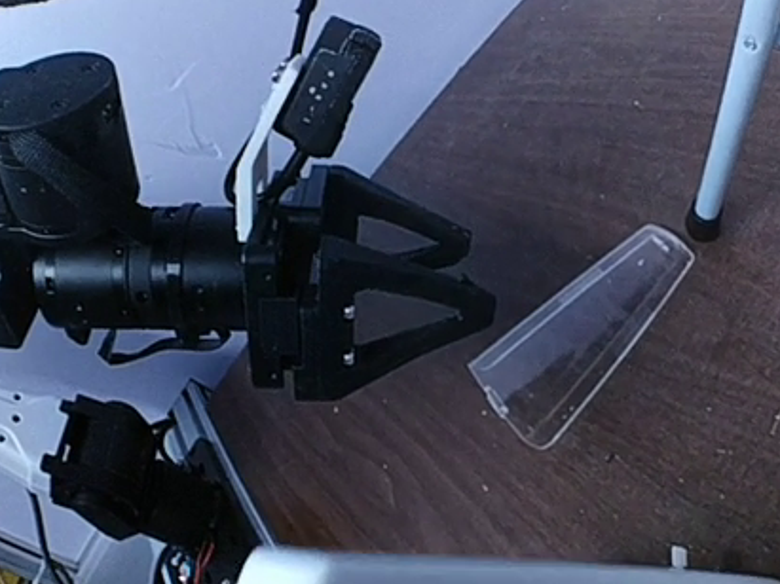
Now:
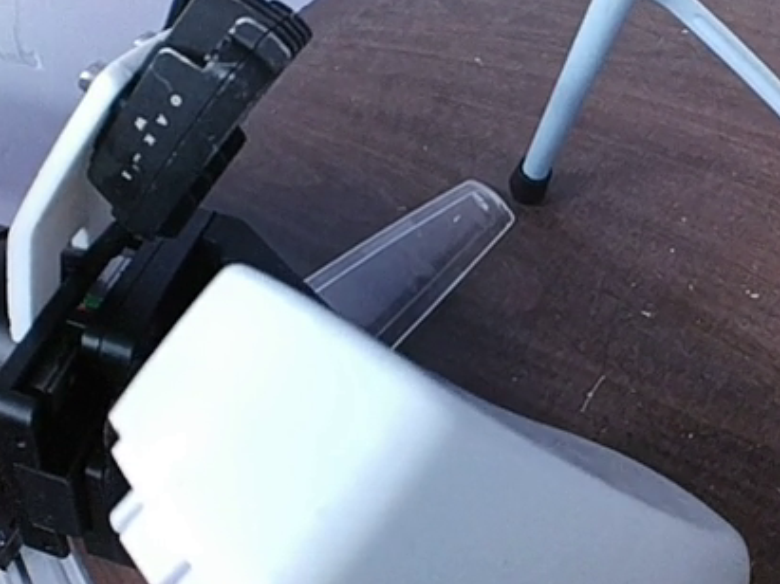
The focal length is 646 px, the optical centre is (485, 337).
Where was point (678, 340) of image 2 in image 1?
out of view
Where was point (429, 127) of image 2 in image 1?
[603, 176]
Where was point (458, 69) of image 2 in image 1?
[620, 114]
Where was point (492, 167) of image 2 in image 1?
[666, 209]
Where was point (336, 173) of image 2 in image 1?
[523, 228]
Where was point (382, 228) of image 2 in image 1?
[573, 277]
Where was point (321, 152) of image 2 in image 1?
[505, 209]
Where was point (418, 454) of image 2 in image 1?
moved
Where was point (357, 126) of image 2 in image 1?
[535, 180]
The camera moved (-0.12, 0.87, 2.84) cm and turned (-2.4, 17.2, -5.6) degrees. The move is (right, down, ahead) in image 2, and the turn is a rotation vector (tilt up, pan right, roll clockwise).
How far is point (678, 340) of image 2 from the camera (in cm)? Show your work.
Match in image 1: out of view, so can't triangulate
Depth by eye ≈ 26.6 cm
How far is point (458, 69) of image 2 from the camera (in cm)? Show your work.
Match in image 1: (620, 114)
Lens distortion: too large to triangulate
Depth by eye ≈ 42.4 cm
